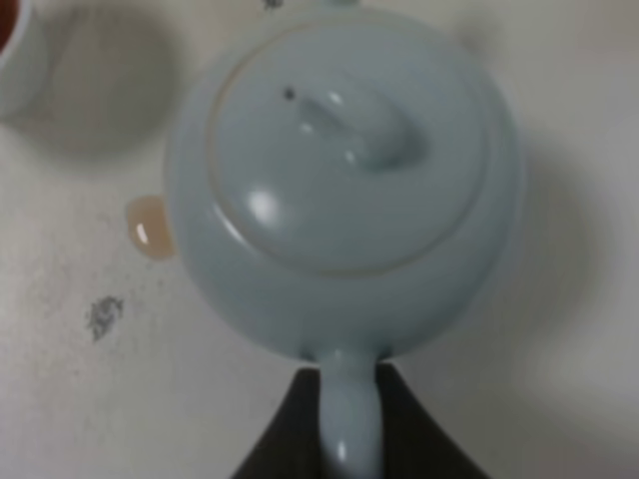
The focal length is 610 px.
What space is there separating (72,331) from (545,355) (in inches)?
5.27

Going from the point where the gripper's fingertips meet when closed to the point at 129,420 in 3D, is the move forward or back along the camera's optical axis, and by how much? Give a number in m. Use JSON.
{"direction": "back", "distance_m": 0.022}

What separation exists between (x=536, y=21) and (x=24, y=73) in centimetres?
14.7

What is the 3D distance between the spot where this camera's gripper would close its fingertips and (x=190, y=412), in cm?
6.5

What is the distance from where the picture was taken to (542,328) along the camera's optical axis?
0.17m

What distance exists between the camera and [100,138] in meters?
0.18

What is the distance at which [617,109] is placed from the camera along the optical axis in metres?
0.18

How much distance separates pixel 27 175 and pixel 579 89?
0.17 meters

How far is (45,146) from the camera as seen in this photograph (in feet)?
0.60

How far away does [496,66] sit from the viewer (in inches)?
7.21

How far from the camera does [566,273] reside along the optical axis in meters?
0.18

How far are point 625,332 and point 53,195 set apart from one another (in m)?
0.17

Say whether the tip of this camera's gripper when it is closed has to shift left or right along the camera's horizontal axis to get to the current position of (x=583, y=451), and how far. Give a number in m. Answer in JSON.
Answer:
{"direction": "right", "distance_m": 0.038}

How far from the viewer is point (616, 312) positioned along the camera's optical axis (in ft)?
0.57

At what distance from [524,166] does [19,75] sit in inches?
5.55

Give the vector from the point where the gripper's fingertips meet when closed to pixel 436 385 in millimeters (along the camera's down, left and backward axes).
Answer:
(11, -30, -51)

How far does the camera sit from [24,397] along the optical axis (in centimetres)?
17.1

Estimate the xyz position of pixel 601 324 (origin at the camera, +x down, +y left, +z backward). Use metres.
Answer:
(0.024, -0.079, -0.174)

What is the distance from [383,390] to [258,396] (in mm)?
77

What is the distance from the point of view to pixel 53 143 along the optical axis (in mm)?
183

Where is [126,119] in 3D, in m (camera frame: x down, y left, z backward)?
(-0.036, 0.059, -0.183)

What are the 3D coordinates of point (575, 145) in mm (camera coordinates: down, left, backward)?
(-28, -75, -180)
